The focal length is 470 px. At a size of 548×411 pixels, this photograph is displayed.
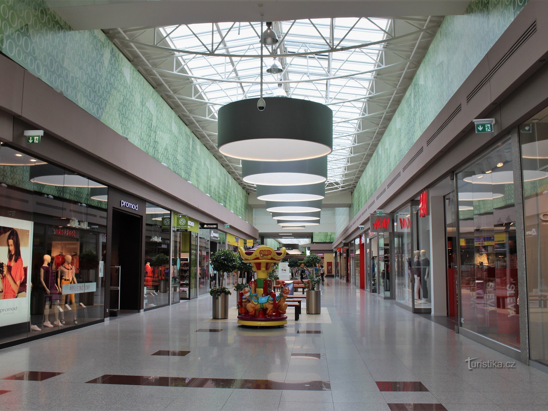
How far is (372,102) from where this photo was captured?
2140cm

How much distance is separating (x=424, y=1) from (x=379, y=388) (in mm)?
7814

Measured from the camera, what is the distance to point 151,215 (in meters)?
17.3

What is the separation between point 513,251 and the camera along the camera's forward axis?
8054mm

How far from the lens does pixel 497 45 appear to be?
7.90 meters

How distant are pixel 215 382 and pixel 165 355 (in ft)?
7.02

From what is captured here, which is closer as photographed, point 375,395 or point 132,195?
point 375,395

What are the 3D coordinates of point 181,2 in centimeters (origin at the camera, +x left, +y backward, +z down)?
(192, -963, -420)

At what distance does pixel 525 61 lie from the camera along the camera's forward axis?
22.0ft

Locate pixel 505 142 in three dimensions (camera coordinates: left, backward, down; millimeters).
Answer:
(-4124, -8383, -1113)

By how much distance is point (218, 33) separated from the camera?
15.2 m

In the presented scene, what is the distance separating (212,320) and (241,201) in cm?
2869

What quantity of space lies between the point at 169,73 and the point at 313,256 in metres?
13.1

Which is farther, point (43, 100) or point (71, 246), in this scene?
point (71, 246)

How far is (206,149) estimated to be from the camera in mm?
27166

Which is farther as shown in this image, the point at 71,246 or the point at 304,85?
the point at 304,85

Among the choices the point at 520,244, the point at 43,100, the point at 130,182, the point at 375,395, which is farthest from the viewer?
the point at 130,182

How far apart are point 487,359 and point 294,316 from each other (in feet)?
23.7

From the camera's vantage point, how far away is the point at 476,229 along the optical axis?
9878 millimetres

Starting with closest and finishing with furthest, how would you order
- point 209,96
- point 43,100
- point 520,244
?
point 520,244, point 43,100, point 209,96

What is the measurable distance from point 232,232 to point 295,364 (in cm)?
2824

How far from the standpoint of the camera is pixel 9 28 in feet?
28.5

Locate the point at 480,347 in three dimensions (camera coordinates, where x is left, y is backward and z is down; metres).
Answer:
(-4.01, -9.16, 2.77)
